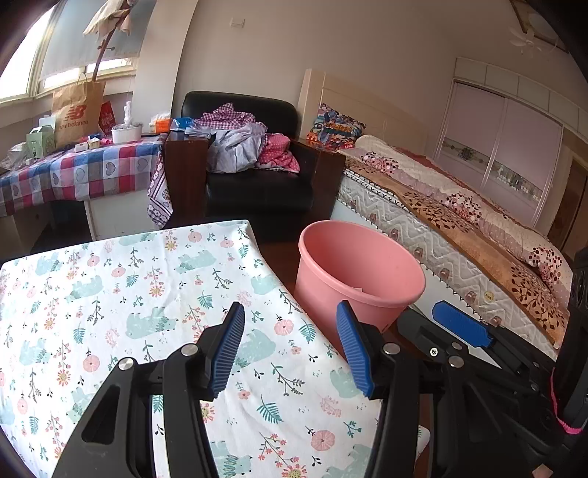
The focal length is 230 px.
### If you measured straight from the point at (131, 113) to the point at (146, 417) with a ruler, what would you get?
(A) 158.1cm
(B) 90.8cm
A

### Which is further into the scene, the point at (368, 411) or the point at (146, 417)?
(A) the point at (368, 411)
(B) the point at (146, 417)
A

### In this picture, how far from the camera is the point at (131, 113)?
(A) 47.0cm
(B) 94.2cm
B

